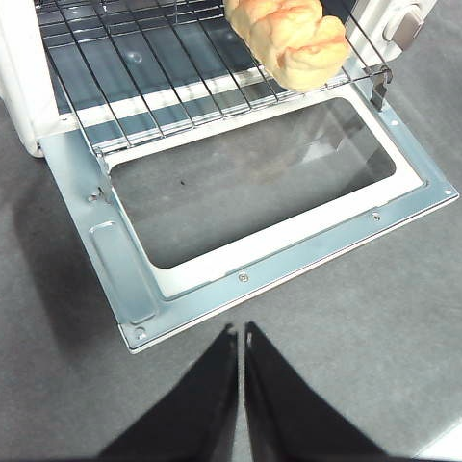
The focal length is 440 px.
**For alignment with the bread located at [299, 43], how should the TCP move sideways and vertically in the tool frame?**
Right by 39 millimetres / up by 87 millimetres

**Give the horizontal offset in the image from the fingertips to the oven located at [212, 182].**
Left by 25 millimetres

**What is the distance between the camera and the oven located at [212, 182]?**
367 millimetres

